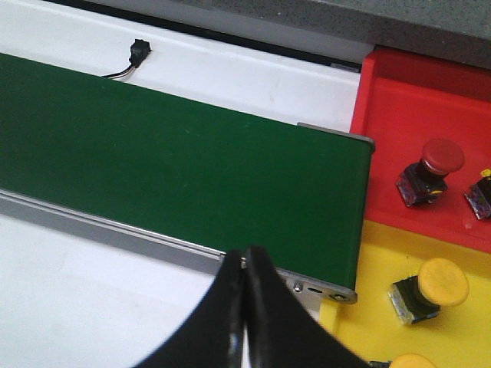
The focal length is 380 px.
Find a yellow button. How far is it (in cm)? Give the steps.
Position in the image: (433, 287)
Edge pixels: (418, 282), (468, 282)
Size in pixels = 468 - 418 = 50 px
True size ~ 3.7 cm
Distance from the camera = focal length * true size / size in pixels = 380 * 3.7 / 50 = 28.1 cm
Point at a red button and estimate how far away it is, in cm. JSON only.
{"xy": [435, 167], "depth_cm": 35.0}
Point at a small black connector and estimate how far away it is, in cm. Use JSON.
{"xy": [139, 50], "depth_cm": 51.8}
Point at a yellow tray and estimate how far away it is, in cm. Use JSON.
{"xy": [368, 314], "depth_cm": 34.9}
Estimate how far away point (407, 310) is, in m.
0.328
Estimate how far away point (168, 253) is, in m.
0.376
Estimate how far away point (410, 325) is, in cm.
34.4
